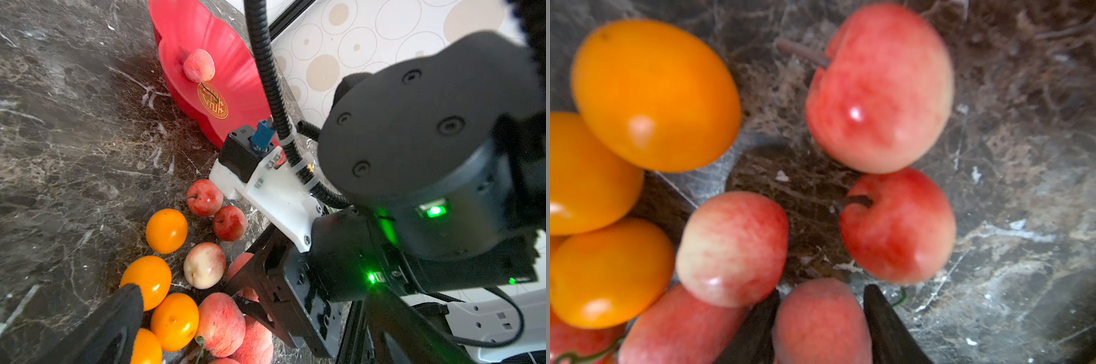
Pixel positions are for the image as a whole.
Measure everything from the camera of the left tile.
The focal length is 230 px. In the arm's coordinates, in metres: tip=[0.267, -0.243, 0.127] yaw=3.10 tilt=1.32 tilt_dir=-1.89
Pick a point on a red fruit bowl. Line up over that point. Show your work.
Red fruit bowl: at (189, 26)
Spot straight below the gripper: (121, 329)
Gap right in the picture ≈ -0.046 m, after correcting for the viewing angle (in raw pixels, the point is right of the landing spot)
Gap up in the picture ≈ 0.338 m
Picture right, in the arm's axes = (cos(yaw), sin(yaw)) = (cos(3.10), sin(3.10)) = (-0.999, 0.042)
Picture up, in the arm's axes = (-sin(yaw), cos(yaw)) = (-0.042, -0.999)
Move = gap right * picture right + gap up * picture up = -0.046 * (-0.999, 0.042) + 0.338 * (-0.042, -0.999) = (0.032, -0.340) m
Target = tip + move = (0.267, -0.243) + (0.032, -0.340) = (0.299, -0.583) m
Length of the move = sqrt(0.032^2 + (-0.340)^2) = 0.342 m
Already lined up (within 0.02 m)? 0.342 >= 0.02, so no
